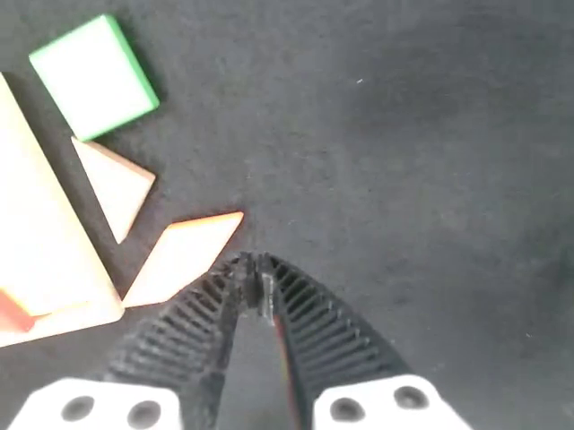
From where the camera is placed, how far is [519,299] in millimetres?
195

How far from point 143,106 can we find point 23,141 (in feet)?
0.18

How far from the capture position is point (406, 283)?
193mm

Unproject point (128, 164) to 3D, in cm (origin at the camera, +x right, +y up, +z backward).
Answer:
(-6.4, 1.8, -17.1)

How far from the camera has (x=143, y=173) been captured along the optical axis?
172 mm

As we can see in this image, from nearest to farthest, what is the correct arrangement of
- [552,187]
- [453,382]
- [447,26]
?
[447,26]
[552,187]
[453,382]

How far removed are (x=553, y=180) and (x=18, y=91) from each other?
0.737 feet

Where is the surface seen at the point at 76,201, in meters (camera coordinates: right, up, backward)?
(-0.092, 0.003, -0.183)

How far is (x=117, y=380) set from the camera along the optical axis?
0.263 ft

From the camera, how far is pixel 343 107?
0.535 feet

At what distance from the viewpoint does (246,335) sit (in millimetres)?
208

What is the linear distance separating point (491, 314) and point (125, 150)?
0.19m

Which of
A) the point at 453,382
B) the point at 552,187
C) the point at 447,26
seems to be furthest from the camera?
the point at 453,382

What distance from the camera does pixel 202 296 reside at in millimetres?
107

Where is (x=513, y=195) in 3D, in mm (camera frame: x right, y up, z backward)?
(99, 5, -175)

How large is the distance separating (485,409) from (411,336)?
0.220 ft

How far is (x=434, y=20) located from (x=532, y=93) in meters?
0.05

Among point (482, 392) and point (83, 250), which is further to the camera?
point (482, 392)

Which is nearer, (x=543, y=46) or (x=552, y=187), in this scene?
(x=543, y=46)

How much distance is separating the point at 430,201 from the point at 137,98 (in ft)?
0.42

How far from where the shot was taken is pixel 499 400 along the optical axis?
22.0 cm

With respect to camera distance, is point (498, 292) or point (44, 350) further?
point (44, 350)

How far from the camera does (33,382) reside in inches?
8.86
